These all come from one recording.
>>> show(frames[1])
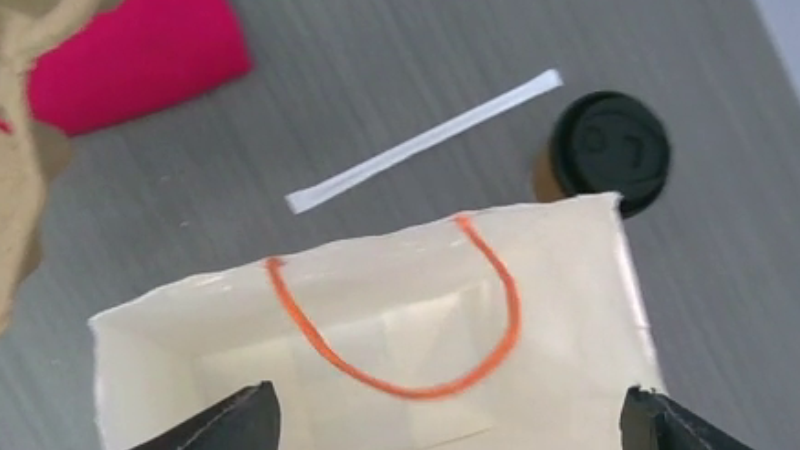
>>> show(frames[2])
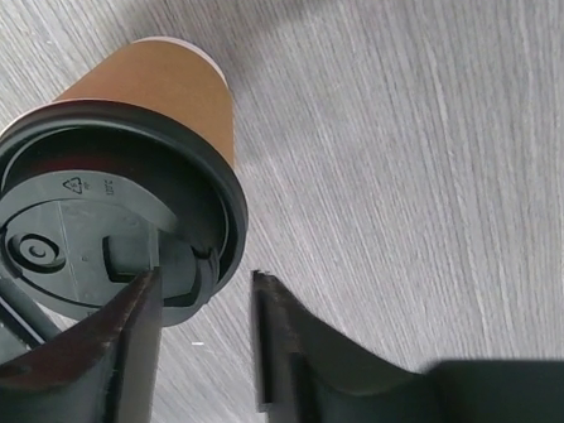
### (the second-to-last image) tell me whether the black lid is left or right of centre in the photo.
Right

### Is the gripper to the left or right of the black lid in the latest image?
Right

